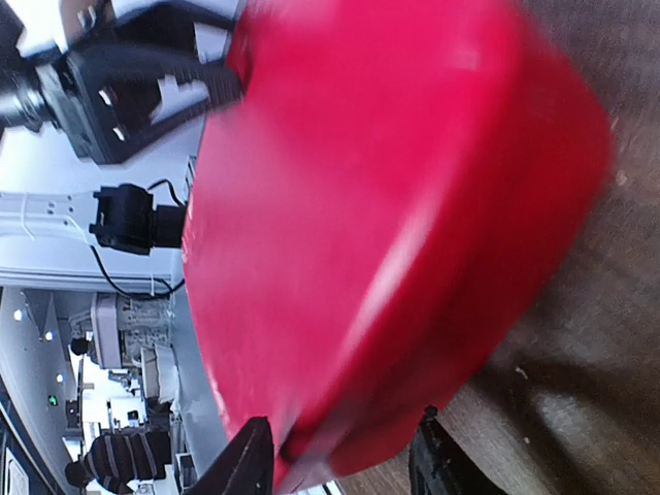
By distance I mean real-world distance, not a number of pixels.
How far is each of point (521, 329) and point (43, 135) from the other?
76.0 centimetres

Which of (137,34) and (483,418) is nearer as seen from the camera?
(483,418)

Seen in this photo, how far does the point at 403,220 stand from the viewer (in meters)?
0.061

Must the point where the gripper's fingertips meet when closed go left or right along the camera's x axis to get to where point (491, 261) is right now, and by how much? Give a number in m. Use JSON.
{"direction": "right", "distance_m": 0.031}

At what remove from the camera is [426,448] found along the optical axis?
0.077 m

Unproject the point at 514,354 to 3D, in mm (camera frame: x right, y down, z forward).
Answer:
(58, 35, 99)

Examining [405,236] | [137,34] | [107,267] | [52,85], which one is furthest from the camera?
[107,267]

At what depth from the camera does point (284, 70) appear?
0.365ft

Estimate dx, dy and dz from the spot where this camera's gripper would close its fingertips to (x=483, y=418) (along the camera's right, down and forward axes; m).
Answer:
(0.050, 0.006, 0.013)

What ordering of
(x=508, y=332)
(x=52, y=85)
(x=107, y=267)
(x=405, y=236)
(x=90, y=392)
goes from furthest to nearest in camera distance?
(x=90, y=392)
(x=107, y=267)
(x=52, y=85)
(x=508, y=332)
(x=405, y=236)

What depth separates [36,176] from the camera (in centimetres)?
51.1

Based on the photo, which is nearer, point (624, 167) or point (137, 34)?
point (624, 167)

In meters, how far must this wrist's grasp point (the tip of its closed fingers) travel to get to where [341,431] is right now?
0.007

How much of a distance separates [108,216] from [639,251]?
0.486 meters

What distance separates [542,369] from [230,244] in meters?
0.124

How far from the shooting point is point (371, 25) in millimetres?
72

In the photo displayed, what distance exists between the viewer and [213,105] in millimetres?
151

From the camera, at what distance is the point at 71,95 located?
12.6 cm

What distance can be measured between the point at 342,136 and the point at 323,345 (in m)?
0.049

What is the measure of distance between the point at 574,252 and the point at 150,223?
0.472m

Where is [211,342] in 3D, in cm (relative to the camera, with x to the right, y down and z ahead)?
(-5.7, 4.5, 15.2)

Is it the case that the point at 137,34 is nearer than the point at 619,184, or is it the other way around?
the point at 619,184

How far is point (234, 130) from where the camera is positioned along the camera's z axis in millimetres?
152

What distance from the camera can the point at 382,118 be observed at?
0.068 metres

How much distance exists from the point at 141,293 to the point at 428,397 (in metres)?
0.756

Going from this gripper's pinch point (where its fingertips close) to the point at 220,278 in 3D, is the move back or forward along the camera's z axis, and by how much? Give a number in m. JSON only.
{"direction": "forward", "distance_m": 0.055}

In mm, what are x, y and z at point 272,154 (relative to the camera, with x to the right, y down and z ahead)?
(-21, -30, 112)
